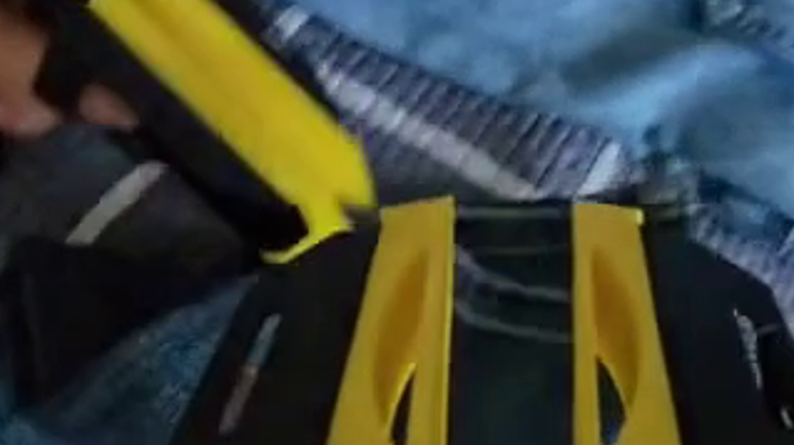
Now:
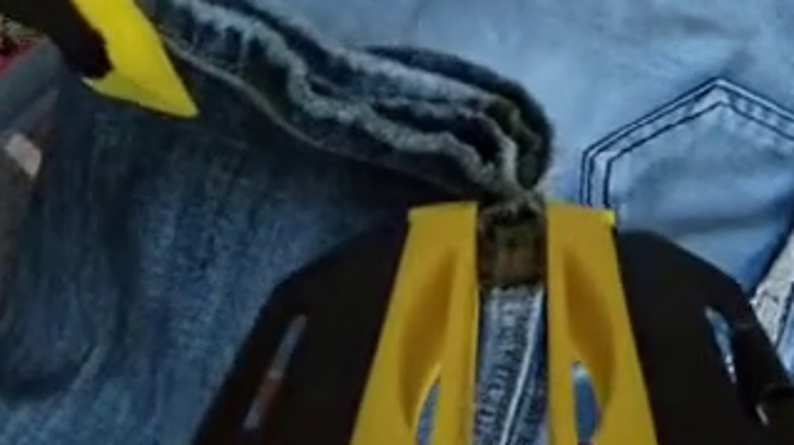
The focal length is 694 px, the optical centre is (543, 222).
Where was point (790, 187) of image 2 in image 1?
out of view
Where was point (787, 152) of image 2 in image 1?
out of view
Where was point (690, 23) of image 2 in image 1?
out of view
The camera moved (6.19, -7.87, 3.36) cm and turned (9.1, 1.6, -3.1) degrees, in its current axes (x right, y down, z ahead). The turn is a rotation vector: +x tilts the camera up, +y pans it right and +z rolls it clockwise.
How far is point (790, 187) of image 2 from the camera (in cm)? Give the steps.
Match in image 1: out of view, so can't triangulate
Depth by eye ≈ 39.0 cm
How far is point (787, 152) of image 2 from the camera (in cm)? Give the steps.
Match in image 1: out of view, so can't triangulate
Depth by eye ≈ 39.0 cm
